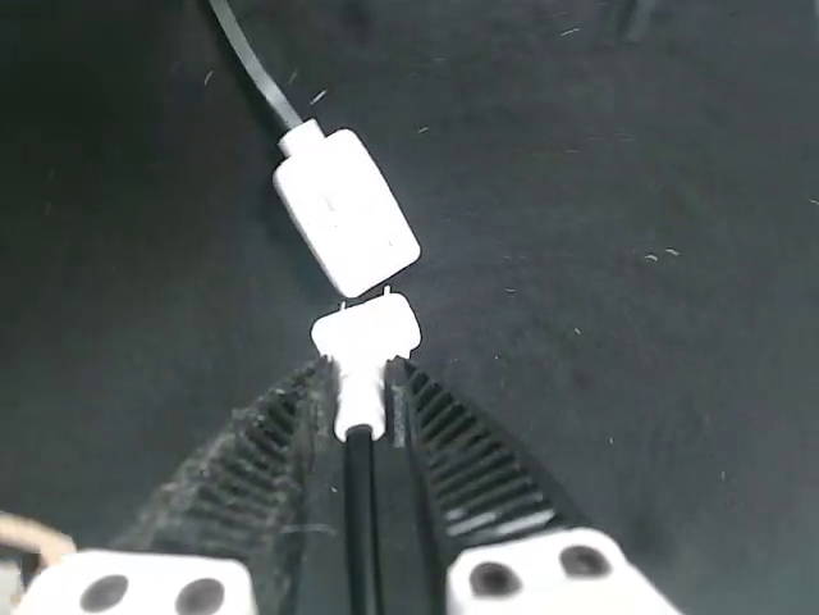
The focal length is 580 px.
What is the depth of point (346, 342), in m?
0.137
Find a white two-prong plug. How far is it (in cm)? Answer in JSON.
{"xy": [367, 336], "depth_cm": 13.8}
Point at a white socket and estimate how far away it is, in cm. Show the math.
Position in the image: (348, 212)
Opposite edges: (296, 128), (386, 279)
Span in the image = sqrt((386 - 296)^2 + (279 - 128)^2) = 176 px
Actual span: about 5.7 cm
Depth = focal length * actual span / span in the image = 580 * 5.7 / 176 = 18.8 cm
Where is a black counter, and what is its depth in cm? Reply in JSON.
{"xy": [640, 192], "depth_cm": 24.0}
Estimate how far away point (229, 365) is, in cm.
20.9
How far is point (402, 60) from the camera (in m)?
0.204
